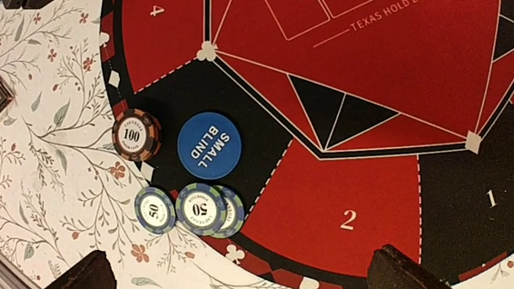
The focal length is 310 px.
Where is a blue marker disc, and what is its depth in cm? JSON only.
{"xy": [209, 140], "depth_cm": 21.9}
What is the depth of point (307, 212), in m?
0.201
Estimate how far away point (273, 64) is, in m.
0.215
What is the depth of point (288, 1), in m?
0.215
